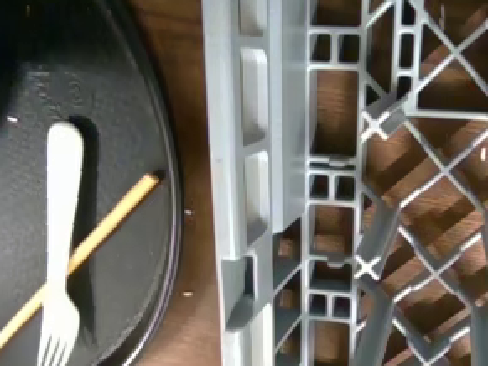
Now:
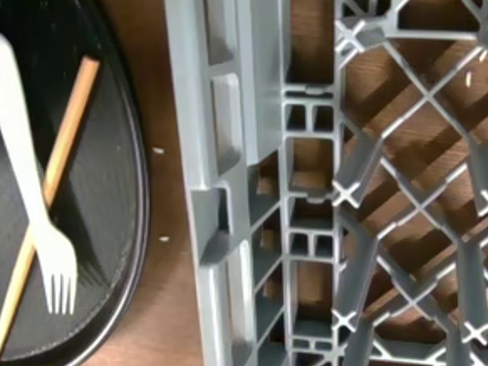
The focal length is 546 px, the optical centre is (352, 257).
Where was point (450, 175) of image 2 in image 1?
[465, 243]
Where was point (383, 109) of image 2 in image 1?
[401, 179]
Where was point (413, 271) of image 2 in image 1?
[427, 332]
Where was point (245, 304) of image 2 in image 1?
[265, 364]
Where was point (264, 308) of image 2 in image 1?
out of view
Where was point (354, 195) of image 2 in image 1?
[375, 268]
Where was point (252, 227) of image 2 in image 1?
[275, 291]
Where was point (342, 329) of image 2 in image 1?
out of view
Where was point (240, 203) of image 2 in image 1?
[265, 270]
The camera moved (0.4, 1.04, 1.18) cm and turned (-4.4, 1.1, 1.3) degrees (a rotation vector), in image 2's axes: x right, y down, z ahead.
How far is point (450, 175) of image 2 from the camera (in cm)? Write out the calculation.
Same point in image 1: (465, 243)
Lens distortion: small
With the camera's turn undone = (465, 243) rotated by (4.4, -1.1, -1.3) degrees = (454, 199)
Parallax in y = 199 - 175 = 24 px
Pixels from centre = 199 - 257 = -58 px
Depth = (focal length * move down - pixels from centre * move ahead) / parallax = (546 * 1.04 - (-58) * 1.18) / 24 = (567.84 - (-68.44)) / 24 = 636.28 / 24 = 26.5 cm
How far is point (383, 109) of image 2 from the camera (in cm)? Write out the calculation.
Same point in image 1: (401, 179)
Lens distortion: small
With the camera's turn undone = (401, 179) rotated by (4.4, -1.1, -1.3) degrees = (389, 135)
Parallax in y = 135 - 109 = 26 px
Pixels from centre = 135 - 257 = -122 px
Depth = (focal length * move down - pixels from centre * move ahead) / parallax = (546 * 1.04 - (-122) * 1.18) / 26 = (567.84 - (-143.96)) / 26 = 711.8 / 26 = 27.4 cm
